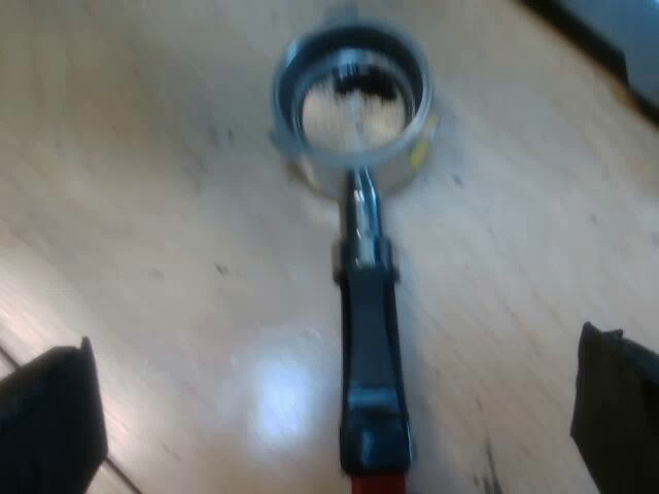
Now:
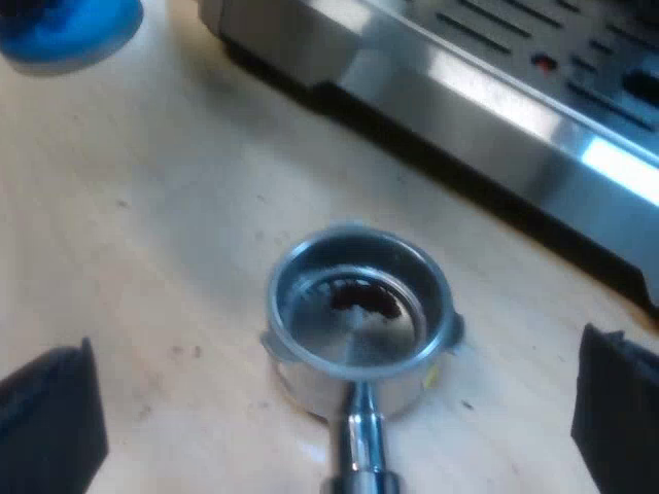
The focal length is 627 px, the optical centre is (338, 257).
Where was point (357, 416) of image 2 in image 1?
[360, 191]
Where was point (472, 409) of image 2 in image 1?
[460, 182]
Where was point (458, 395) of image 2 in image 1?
[449, 170]
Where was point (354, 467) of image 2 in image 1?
[358, 233]
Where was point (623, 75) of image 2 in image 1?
out of view
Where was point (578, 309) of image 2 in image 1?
[566, 88]
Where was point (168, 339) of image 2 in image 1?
[205, 125]
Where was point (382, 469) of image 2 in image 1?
[379, 233]
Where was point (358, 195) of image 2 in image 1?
out of view
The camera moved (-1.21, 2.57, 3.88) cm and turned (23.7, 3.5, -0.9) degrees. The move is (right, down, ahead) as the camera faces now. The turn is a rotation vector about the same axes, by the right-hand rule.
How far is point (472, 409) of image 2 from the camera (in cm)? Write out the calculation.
Same point in image 1: (460, 182)
Lens distortion: small
With the camera's turn undone = (460, 182) rotated by (-23.7, -3.5, 0.9) degrees = (423, 448)
Parallax in x = 423 - 472 = -49 px
Pixels from centre = 423 - 338 = 85 px
Depth = (focal length * move right - pixels from centre * move ahead) / parallax = (627 * (-1.21) - 85 * 3.88) / (-49) = (-758.67 - 329.8) / (-49) = -1088.47 / (-49) = 22.2 cm
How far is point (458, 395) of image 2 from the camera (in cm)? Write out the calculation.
Same point in image 1: (449, 170)
Lens distortion: small
With the camera's turn undone = (449, 170) rotated by (-23.7, -3.5, 0.9) degrees = (411, 436)
Parallax in x = 411 - 458 = -47 px
Pixels from centre = 411 - 338 = 73 px
Depth = (focal length * move right - pixels from centre * move ahead) / parallax = (627 * (-1.21) - 73 * 3.88) / (-47) = (-758.67 - 283.24) / (-47) = -1041.91 / (-47) = 22.2 cm
